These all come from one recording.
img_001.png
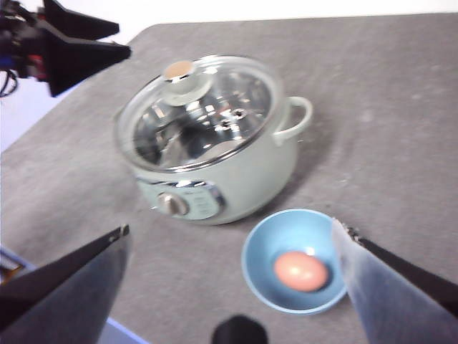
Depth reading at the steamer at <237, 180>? It's 38.7 centimetres away.
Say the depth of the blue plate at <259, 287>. I'd estimate 35.1 centimetres.
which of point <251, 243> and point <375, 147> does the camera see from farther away Point <375, 147>, by depth.
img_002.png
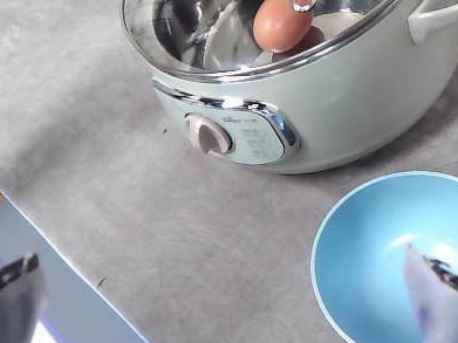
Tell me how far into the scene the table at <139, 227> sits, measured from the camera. I'd estimate 47.0 centimetres.
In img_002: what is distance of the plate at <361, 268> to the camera Approximately 35.4 centimetres.
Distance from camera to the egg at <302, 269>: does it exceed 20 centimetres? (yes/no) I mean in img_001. yes
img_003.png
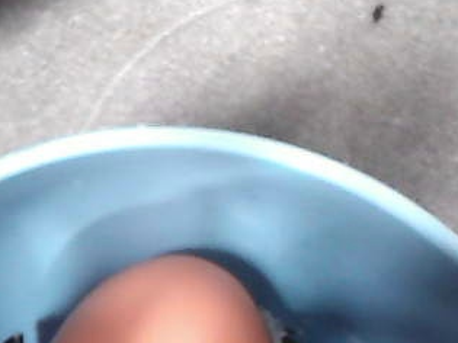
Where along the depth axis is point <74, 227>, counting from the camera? Looks like 10.9 centimetres.
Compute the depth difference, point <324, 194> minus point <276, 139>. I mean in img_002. About 5.9 centimetres.
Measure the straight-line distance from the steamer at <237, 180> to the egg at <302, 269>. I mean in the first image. Around 12.5 centimetres.
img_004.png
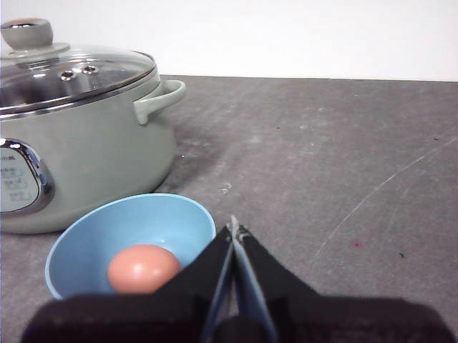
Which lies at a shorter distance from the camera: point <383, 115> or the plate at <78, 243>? I'd say the plate at <78, 243>.
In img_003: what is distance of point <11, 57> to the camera Its depth is about 15.0 centimetres.
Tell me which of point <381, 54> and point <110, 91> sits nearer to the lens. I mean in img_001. Point <381, 54> is nearer.
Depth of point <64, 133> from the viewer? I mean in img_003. It's about 14.7 centimetres away.
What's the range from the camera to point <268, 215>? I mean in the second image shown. Estimated at 42.5 centimetres.
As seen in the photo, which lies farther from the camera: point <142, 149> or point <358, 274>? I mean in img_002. Looks like point <142, 149>.
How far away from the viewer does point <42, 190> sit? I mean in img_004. I'd estimate 28.3 centimetres.
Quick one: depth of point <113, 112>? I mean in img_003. Looks like 14.9 centimetres.
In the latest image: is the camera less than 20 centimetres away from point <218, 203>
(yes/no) no
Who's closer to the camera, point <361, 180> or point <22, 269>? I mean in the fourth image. Going with point <22, 269>.
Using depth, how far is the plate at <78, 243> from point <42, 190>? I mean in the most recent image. Close to 6.6 centimetres.
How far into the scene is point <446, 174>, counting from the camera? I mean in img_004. Somewhere near 37.9 centimetres.
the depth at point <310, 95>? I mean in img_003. Point <310, 95> sits about 15.2 centimetres away.
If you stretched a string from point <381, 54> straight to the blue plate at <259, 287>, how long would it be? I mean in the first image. They're about 51.3 centimetres apart.
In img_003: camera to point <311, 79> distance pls 15.3 centimetres from the camera.
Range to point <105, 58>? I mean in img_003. It's about 15.1 centimetres away.
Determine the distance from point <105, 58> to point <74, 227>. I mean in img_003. Somewhere around 5.5 centimetres.
